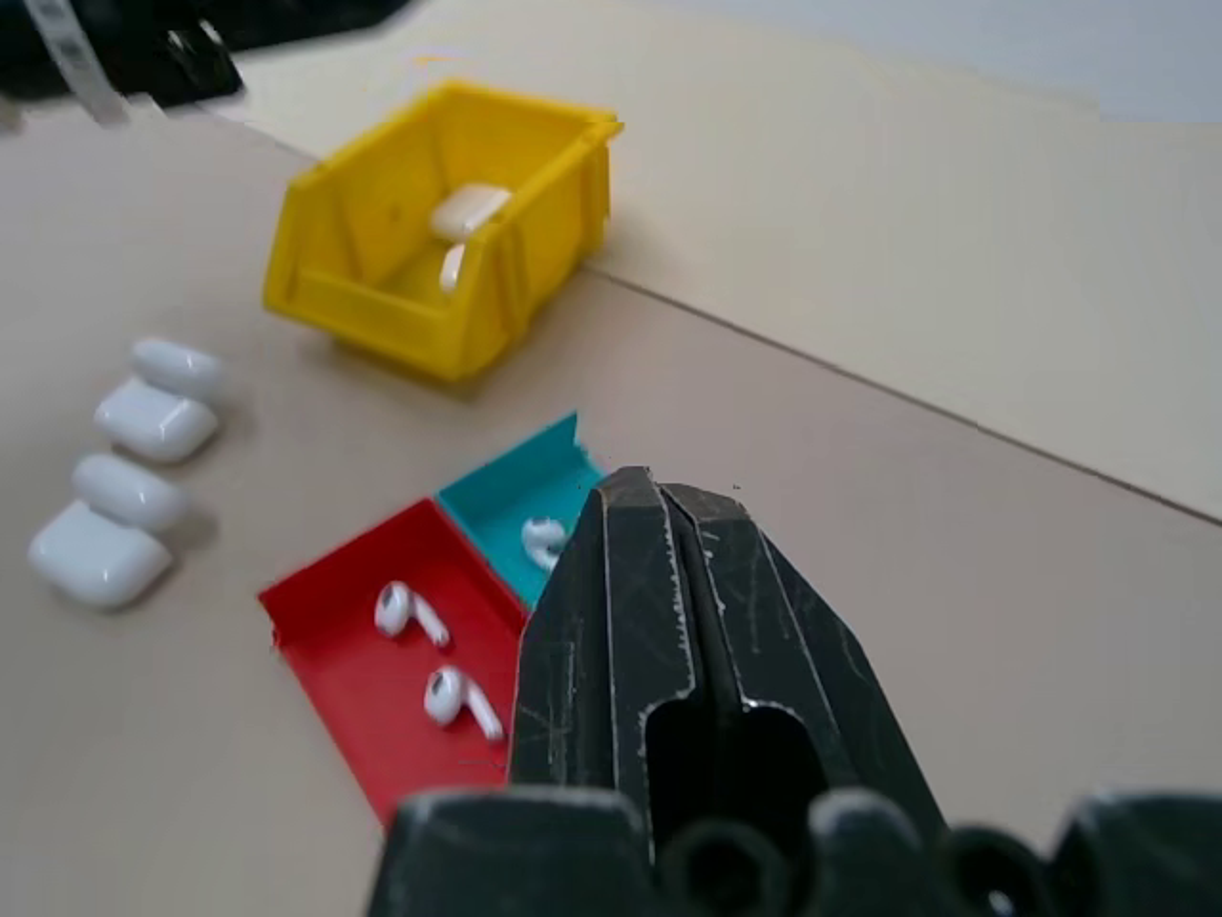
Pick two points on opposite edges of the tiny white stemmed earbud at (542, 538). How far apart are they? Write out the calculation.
Physical size ≈ 1.8 cm
Endpoints: (533, 561), (550, 518)
Size in pixels = √((550 - 533)² + (561 - 518)²) = 46 px
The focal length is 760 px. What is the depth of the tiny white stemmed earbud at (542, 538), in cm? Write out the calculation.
Depth = focal length × physical size / size in pixels = 760 × 1.8 / 46 = 29.7 cm
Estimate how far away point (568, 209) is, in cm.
38.9
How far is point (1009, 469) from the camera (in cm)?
33.8
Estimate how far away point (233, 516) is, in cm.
33.8
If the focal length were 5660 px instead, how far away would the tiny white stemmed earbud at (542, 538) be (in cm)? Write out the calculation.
Depth = focal length × physical size / size in pixels = 5660 × 1.8 / 46 = 221.5 cm
